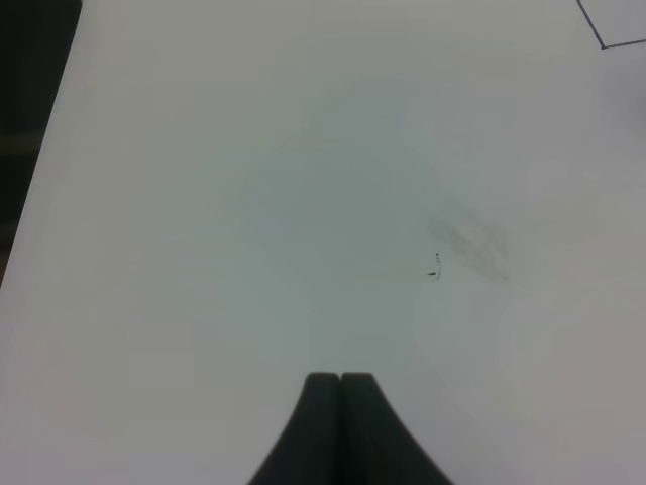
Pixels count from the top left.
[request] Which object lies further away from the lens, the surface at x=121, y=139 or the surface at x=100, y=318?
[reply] surface at x=121, y=139
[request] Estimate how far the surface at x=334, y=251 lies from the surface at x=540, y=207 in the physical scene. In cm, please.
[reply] 13.5
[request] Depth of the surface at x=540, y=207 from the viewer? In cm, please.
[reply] 39.7
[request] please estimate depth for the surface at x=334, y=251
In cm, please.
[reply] 40.1
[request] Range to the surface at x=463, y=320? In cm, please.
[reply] 36.2
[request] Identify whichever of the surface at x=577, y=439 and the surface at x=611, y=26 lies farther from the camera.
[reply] surface at x=611, y=26
